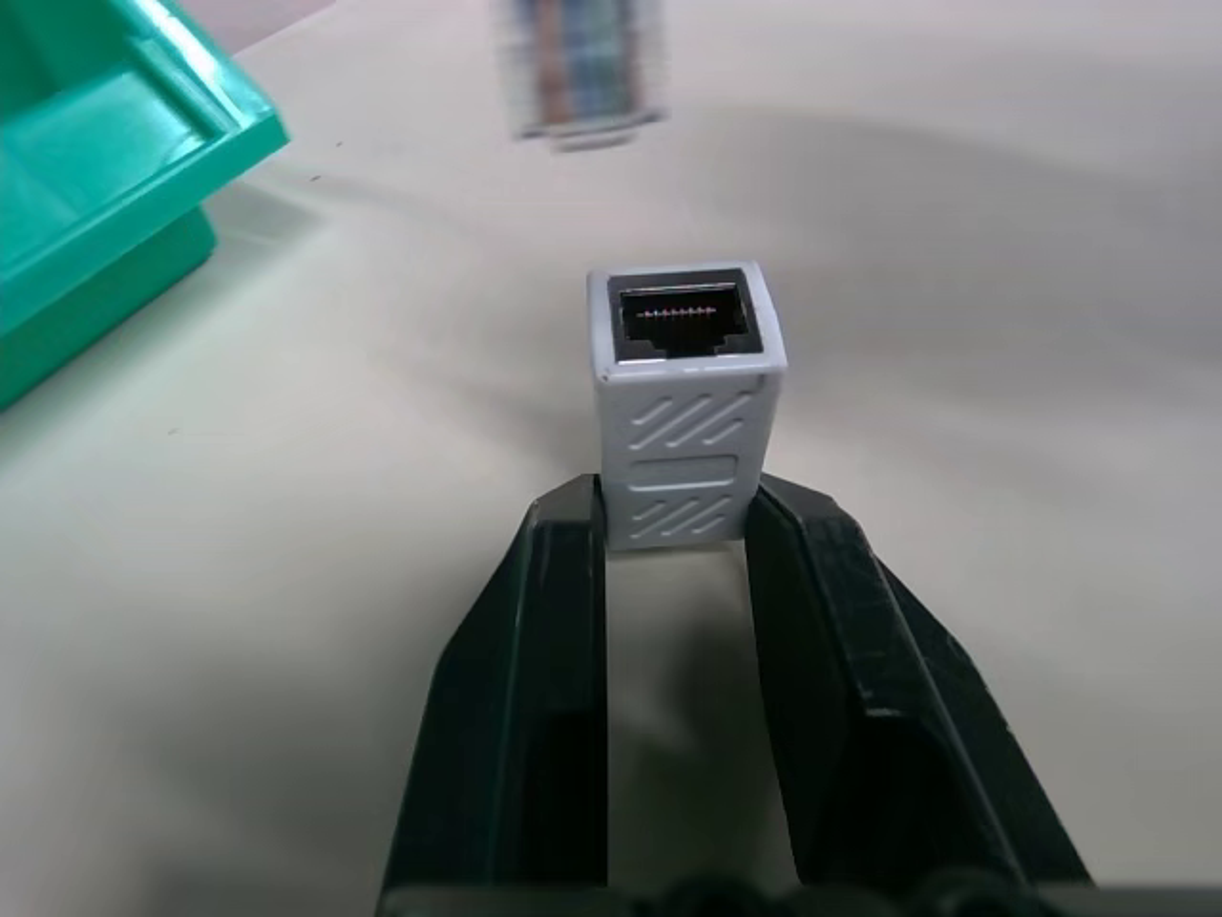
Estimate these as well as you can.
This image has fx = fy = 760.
At full length, the white coupler at 686,383 measures close to 37 millimeters.
The true width of the white coupler at 686,383 is 20 millimeters.
From the lens, the white coupler at 686,383 is about 82 millimeters away.
